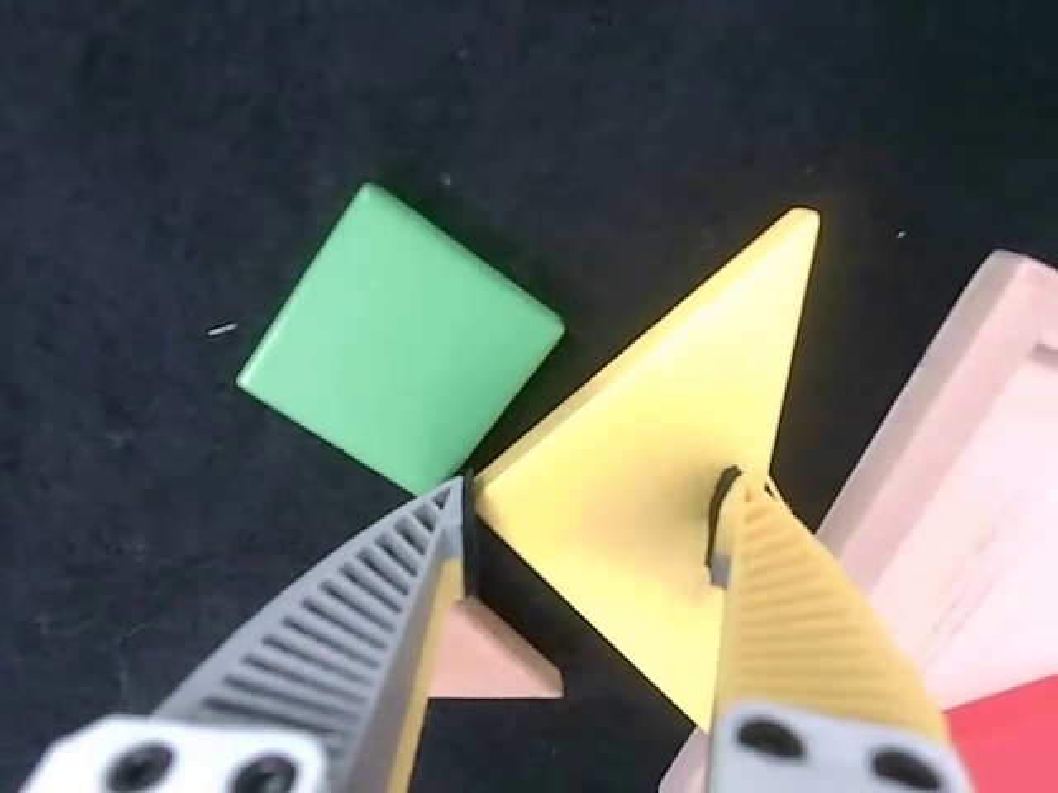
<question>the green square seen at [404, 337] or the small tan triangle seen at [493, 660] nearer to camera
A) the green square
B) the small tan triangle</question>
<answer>A)</answer>
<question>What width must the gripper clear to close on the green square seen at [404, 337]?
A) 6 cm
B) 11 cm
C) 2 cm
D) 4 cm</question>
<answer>D)</answer>
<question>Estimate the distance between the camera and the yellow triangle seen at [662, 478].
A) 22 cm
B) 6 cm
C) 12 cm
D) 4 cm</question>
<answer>C)</answer>
